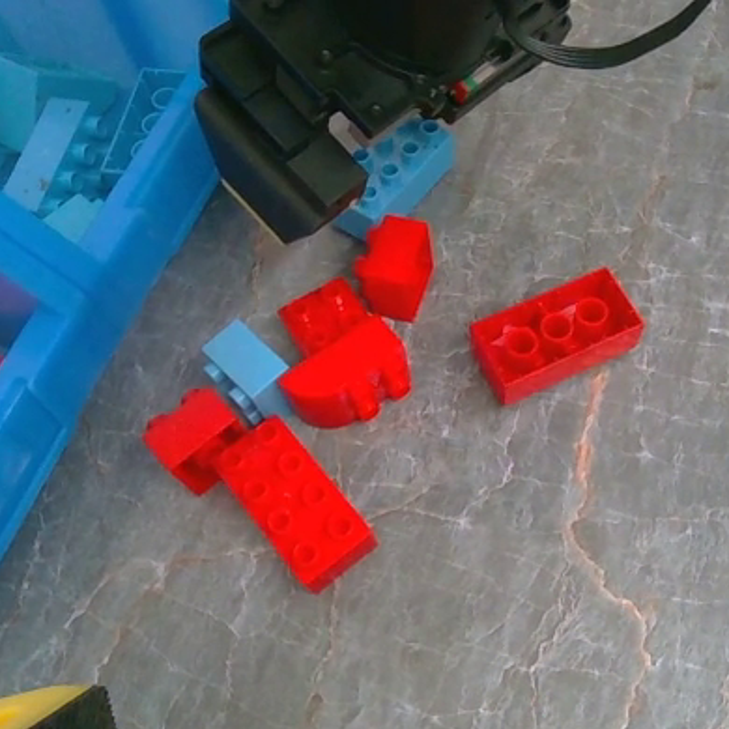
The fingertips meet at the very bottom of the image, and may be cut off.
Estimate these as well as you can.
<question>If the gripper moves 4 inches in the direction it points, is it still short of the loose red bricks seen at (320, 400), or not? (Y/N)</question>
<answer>Y</answer>
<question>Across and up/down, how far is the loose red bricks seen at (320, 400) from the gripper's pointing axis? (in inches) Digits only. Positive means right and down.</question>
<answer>(-2.3, 1.3)</answer>
